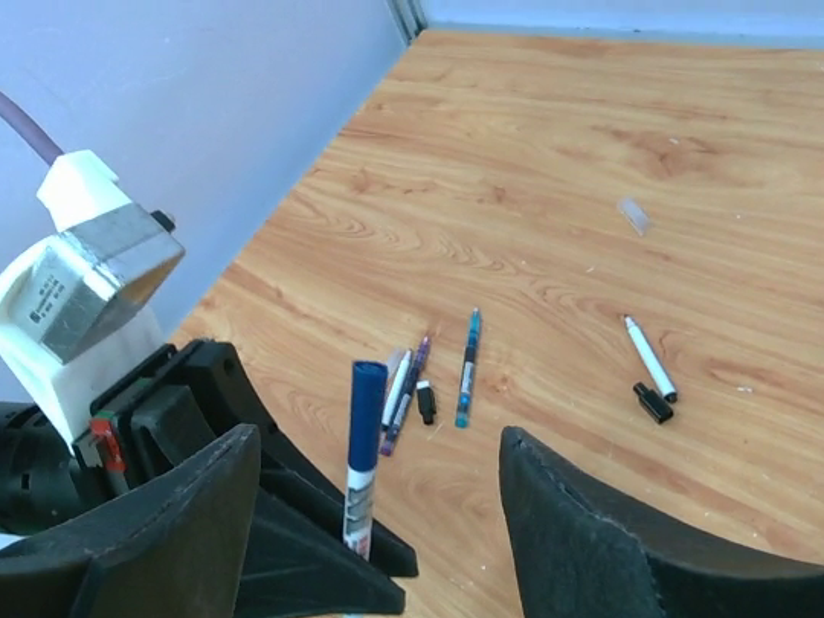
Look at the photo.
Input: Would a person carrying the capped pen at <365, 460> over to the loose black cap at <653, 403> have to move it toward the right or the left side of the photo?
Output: Right.
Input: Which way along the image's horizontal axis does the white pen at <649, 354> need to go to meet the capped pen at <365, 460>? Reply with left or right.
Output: Left.
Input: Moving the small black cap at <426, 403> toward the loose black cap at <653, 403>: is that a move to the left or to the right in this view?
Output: Right.
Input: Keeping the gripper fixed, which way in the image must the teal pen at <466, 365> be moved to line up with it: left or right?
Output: Left.
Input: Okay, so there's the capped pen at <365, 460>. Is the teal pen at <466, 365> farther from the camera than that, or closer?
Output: Farther.
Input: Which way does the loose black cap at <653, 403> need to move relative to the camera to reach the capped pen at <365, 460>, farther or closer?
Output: Closer.
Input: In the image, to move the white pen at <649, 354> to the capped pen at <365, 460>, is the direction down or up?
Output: Down.
